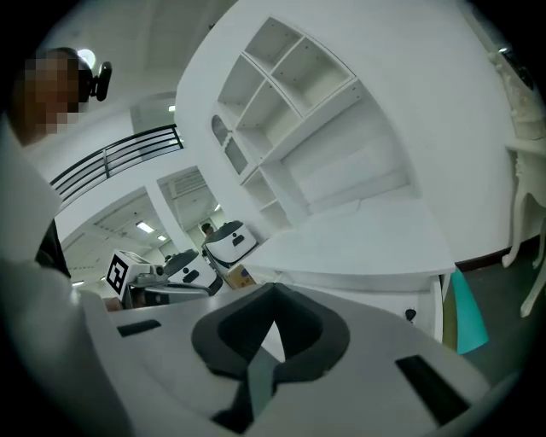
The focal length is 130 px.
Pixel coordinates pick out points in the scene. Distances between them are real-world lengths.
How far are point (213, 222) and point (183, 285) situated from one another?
4.730m

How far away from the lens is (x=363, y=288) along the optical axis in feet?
1.078

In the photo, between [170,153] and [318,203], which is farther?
[170,153]

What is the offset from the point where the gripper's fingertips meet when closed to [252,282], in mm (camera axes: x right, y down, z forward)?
(-191, 568, 1036)

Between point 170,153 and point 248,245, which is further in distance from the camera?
point 170,153

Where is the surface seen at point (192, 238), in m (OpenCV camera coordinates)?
(-3.045, 0.772, 4.321)

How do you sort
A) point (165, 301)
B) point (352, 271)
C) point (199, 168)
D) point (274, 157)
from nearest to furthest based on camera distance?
point (165, 301), point (352, 271), point (274, 157), point (199, 168)

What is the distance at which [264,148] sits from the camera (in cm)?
87.6

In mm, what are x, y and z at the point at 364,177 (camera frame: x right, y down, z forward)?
(521, -229, 629)

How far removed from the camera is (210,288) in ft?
3.472

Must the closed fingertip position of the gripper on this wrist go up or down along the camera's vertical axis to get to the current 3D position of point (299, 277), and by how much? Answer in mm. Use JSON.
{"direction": "down", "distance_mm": 211}

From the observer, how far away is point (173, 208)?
10.616 ft

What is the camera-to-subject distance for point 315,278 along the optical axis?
1.514ft

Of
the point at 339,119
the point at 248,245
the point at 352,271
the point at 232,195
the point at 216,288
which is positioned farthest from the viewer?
the point at 232,195

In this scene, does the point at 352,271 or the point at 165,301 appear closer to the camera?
the point at 165,301

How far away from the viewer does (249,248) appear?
5.056ft

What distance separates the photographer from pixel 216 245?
4.543ft

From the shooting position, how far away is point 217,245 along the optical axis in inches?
54.48

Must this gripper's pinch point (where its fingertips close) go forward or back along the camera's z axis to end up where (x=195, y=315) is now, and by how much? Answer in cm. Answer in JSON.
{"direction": "back", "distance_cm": 5.4}

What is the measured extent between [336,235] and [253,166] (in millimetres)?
659

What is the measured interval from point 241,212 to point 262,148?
116.2cm

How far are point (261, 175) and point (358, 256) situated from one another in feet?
2.799

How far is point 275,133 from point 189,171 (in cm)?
216.1

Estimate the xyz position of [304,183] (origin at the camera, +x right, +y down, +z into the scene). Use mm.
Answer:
(227, -260, 926)

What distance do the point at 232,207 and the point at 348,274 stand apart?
189.9 cm

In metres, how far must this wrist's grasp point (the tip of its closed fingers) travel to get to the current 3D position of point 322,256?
0.410

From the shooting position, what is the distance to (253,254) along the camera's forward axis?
2.932 ft
